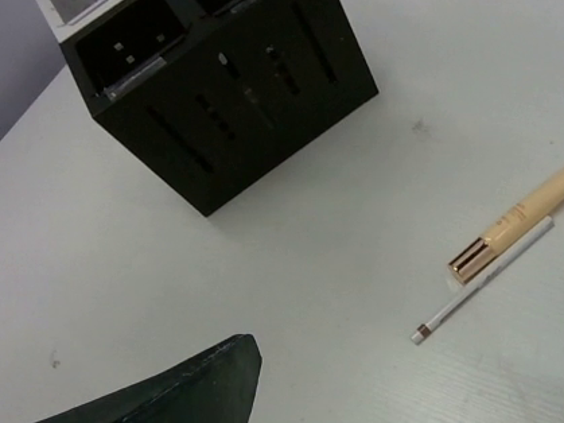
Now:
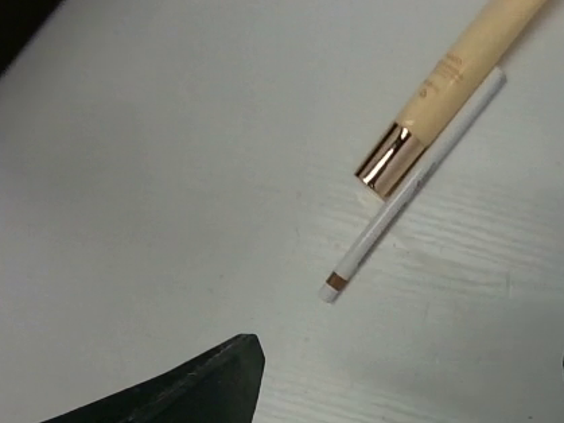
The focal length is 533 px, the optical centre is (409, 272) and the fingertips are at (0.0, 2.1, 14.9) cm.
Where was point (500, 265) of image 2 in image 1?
[535, 334]
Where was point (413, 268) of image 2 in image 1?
[476, 330]
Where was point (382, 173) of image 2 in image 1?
[466, 265]
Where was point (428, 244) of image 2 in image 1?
[489, 315]
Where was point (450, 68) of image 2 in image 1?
[518, 211]
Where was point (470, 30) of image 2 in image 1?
[533, 192]
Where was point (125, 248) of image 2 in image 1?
[290, 293]
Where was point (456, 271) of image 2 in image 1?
[505, 335]
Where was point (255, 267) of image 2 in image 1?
[371, 315]
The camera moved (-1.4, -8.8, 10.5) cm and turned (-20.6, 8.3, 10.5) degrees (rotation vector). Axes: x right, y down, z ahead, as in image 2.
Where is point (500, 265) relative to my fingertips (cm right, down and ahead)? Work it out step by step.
Same point in image 1: (535, 334)
Lens distortion: small
Without the rotation = (535, 334) rotated by (20.6, -8.3, -10.5) degrees = (449, 124)
Disparity in y = 124 - 265 = -141 px
Pixels from centre = 124 - 272 = -148 px
Depth = (focal length * move down - pixels from centre * move ahead) / disparity = (533 * (-8.8) - (-148) * 10.5) / (-141) = (-4690.4 - (-1554)) / (-141) = -3136.4 / (-141) = 22.2 cm
Right of the camera = (x - centre x) * depth / focal length = (500 - 409) * 22.2 / 533 = 3.8 cm
Down from the camera = (y - centre y) * depth / focal length = (265 - 272) * 22.2 / 533 = -0.3 cm
From the fingertips = (right, down, depth) - fingertips = (3.8, -0.3, 22.2) - (0.0, 2.1, 14.9) = (3.8, -2.4, 7.3) cm
Between the fingers? no
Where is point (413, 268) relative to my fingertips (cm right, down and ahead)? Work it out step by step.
Same point in image 1: (476, 330)
Lens distortion: small
Without the rotation = (476, 330) rotated by (20.6, -8.3, -10.5) degrees = (390, 130)
Disparity in y = 130 - 268 = -138 px
Pixels from centre = 130 - 272 = -142 px
Depth = (focal length * move down - pixels from centre * move ahead) / disparity = (533 * (-8.8) - (-142) * 10.5) / (-138) = (-4690.4 - (-1491)) / (-138) = -3199.4 / (-138) = 23.2 cm
Right of the camera = (x - centre x) * depth / focal length = (413 - 409) * 23.2 / 533 = 0.2 cm
Down from the camera = (y - centre y) * depth / focal length = (268 - 272) * 23.2 / 533 = -0.2 cm
From the fingertips = (right, down, depth) - fingertips = (0.2, -0.2, 23.2) - (0.0, 2.1, 14.9) = (0.2, -2.3, 8.3) cm
Between the fingers? no
